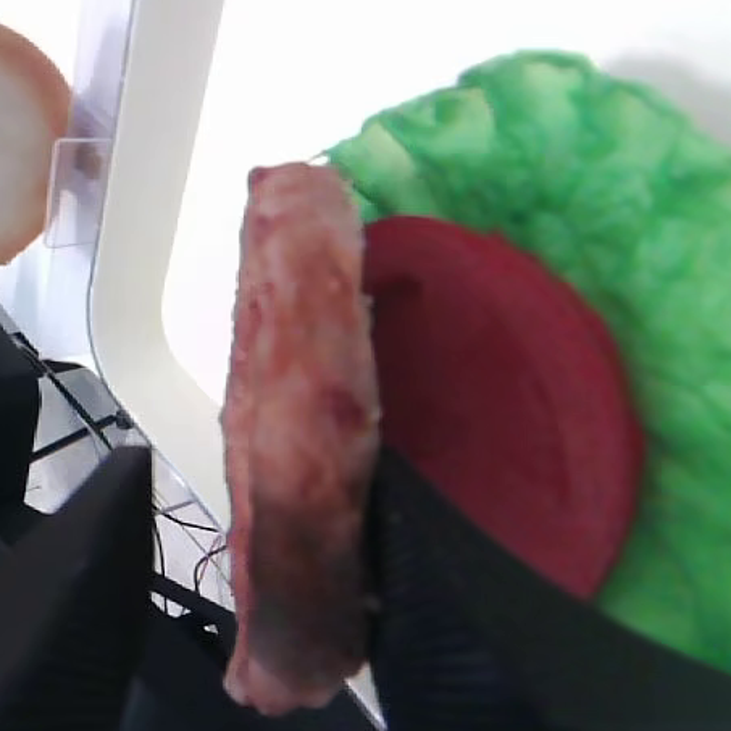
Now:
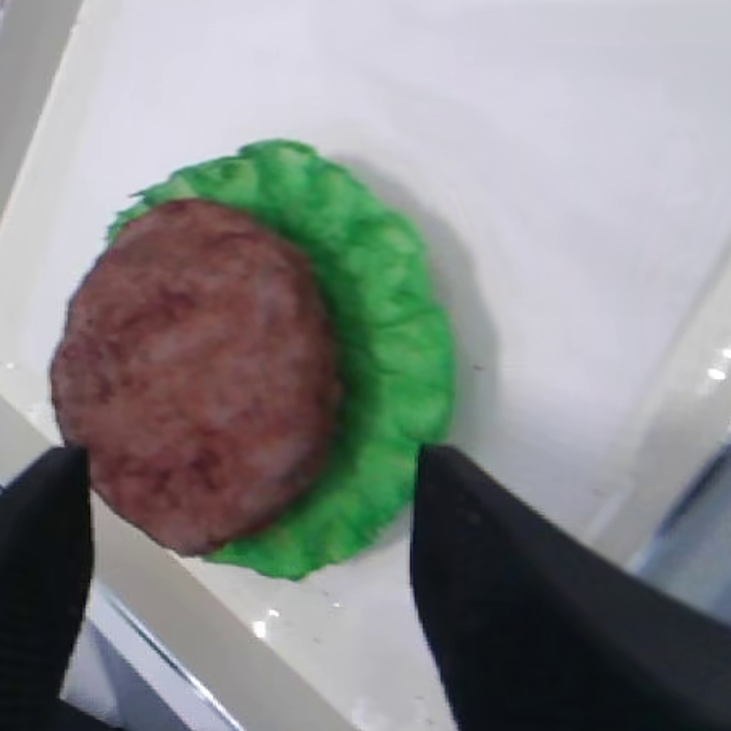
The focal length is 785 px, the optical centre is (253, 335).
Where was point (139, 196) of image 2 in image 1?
[325, 157]
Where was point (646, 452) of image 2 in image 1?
out of view
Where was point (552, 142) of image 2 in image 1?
out of view
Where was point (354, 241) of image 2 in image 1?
[668, 209]
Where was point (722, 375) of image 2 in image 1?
out of view
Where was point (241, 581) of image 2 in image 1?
hidden
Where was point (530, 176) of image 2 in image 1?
out of view
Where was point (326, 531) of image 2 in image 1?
hidden
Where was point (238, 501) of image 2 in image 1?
hidden
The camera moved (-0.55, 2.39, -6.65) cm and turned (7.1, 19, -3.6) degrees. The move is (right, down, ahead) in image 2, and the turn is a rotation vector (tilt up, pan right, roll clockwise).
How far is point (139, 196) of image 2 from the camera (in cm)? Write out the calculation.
Same point in image 1: (325, 157)
Lens distortion: small
Without the rotation = (325, 157) rotated by (-7.1, -19, 3.6) degrees = (70, 251)
Disparity in x = 70 - 139 = -69 px
Pixels from centre = 70 - 253 = -183 px
Depth = (focal length * move right - pixels from centre * move ahead) / disparity = (785 * (-0.55) - (-183) * (-6.65)) / (-69) = (-431.75 - 1216.95) / (-69) = -1648.7 / (-69) = 23.9 cm
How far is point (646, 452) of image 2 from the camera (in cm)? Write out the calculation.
Same point in image 1: out of view, so can't triangulate
Estimated depth ≈ 18.6 cm
